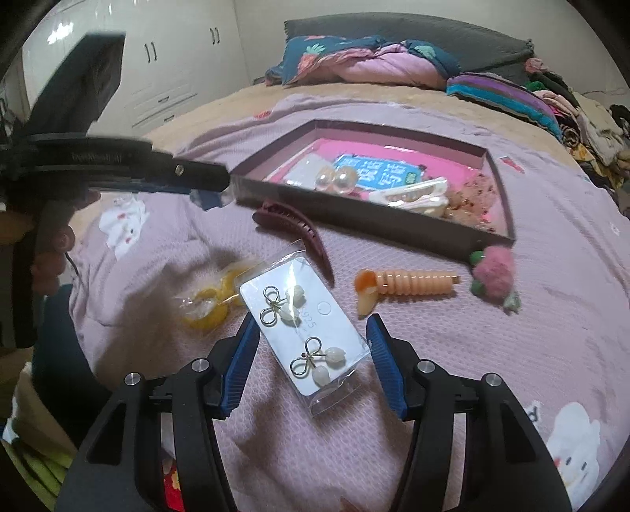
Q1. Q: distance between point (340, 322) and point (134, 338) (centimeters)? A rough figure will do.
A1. Roughly 18 cm

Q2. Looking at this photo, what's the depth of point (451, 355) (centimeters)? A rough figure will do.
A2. Roughly 13 cm

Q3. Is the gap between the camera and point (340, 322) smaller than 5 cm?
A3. No

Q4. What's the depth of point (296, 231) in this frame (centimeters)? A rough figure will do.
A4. Roughly 21 cm

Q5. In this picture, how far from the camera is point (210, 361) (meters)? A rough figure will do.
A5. Roughly 0.07 m

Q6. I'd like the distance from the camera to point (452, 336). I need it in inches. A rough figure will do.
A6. Roughly 6 in

